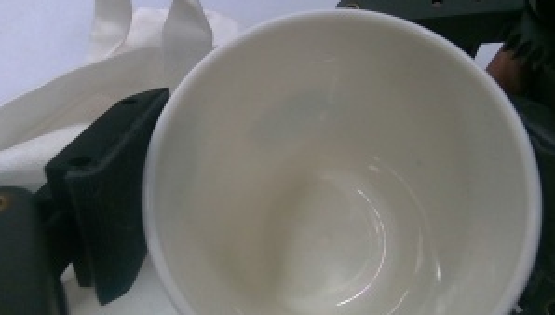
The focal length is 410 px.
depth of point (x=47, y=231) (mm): 70
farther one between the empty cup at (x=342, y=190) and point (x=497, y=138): empty cup at (x=342, y=190)
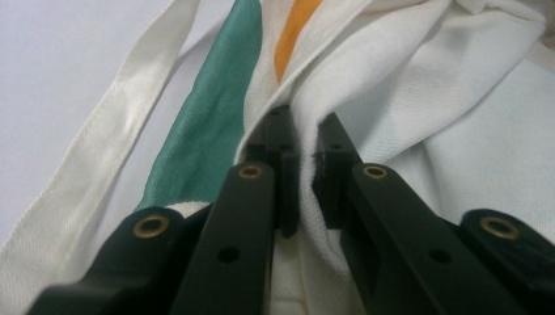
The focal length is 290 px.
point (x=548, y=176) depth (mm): 124
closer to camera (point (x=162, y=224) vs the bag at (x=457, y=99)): point (x=162, y=224)
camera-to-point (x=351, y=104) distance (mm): 115
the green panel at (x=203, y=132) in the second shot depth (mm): 141
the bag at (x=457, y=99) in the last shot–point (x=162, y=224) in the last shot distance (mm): 139
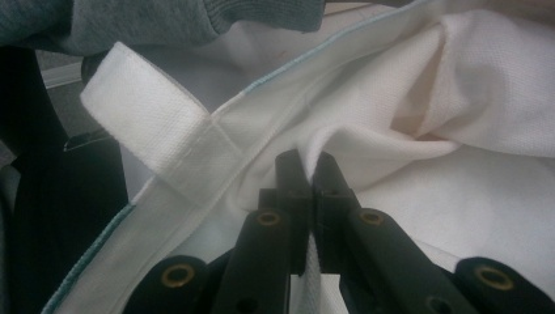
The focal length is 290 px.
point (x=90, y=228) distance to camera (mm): 223
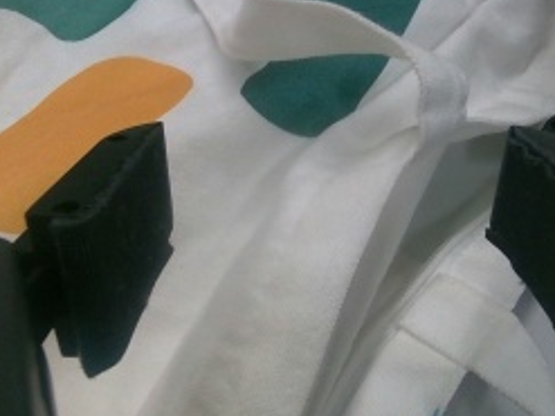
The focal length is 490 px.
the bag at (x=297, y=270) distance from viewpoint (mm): 133
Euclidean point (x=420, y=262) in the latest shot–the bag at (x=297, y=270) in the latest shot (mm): 55
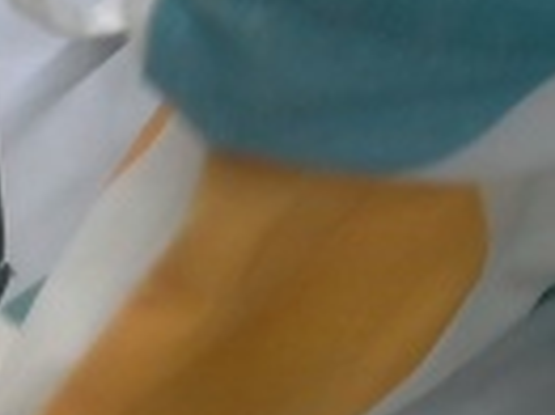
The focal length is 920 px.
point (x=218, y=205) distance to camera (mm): 209
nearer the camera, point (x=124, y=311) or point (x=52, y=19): point (x=124, y=311)
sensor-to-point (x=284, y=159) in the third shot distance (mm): 106
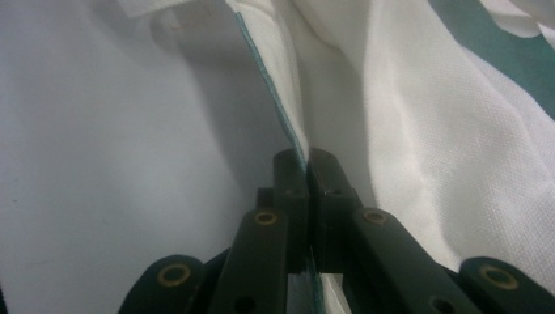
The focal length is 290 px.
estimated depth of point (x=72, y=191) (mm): 110
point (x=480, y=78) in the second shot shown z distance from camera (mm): 140
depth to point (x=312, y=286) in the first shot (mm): 118
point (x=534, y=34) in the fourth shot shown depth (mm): 196
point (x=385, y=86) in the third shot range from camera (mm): 111
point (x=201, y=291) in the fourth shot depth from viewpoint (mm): 155
